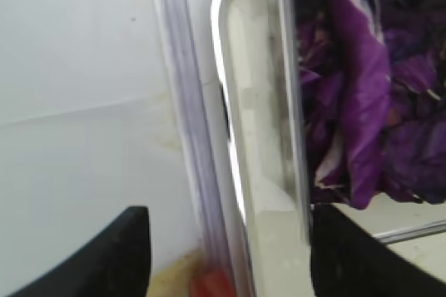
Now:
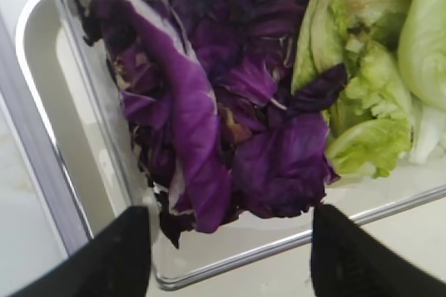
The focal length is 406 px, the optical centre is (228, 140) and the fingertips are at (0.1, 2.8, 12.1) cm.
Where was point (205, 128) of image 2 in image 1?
[377, 110]
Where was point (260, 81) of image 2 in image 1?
[423, 69]
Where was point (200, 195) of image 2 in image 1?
[359, 173]
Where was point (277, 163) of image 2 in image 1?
[424, 151]
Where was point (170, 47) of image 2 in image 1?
[363, 27]
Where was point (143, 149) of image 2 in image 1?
[305, 122]
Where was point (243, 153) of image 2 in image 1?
[393, 137]
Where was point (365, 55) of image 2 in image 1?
out of view
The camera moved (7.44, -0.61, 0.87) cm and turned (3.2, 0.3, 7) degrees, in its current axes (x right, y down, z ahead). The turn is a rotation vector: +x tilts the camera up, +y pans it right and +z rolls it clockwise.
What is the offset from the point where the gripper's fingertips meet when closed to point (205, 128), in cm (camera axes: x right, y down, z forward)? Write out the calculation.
In image 1: (377, 110)
Lens distortion: small
Corrected for the turn = (377, 110) rotated by (-3.2, -0.3, -7) degrees = (371, 115)
Parallax in x = 371 - 205 = 166 px
Pixels from centre = 371 - 228 = 143 px
Depth = (focal length * move right - pixels from centre * move ahead) / parallax = (406 * 7.44 - 143 * 0.87) / 166 = (3020.64 - 124.41) / 166 = 2896.23 / 166 = 17.4 cm
Right of the camera = (x - centre x) * depth / focal length = (205 - 228) * 17.4 / 406 = -1.0 cm
Down from the camera = (y - centre y) * depth / focal length = (128 - 140) * 17.4 / 406 = -0.5 cm
Offset = (right, down, depth) - fingertips = (-1.0, -0.5, 17.4) - (0.1, 2.8, 12.1) = (-1.1, -3.3, 5.3) cm
Between the fingers? no
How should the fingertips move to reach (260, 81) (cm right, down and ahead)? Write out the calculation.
In image 1: (423, 69)
Lens distortion: small
Corrected for the turn = (423, 69) rotated by (-3.2, -0.3, -7) degrees = (410, 70)
Parallax in x = 410 - 260 = 150 px
Pixels from centre = 410 - 228 = 182 px
Depth = (focal length * move right - pixels from centre * move ahead) / parallax = (406 * 7.44 - 182 * 0.87) / 150 = (3020.64 - 158.34) / 150 = 2862.3 / 150 = 19.1 cm
Right of the camera = (x - centre x) * depth / focal length = (260 - 228) * 19.1 / 406 = 1.5 cm
Down from the camera = (y - centre y) * depth / focal length = (81 - 140) * 19.1 / 406 = -2.8 cm
Offset = (right, down, depth) - fingertips = (1.5, -2.8, 19.1) - (0.1, 2.8, 12.1) = (1.4, -5.6, 7.0) cm
Between the fingers? no
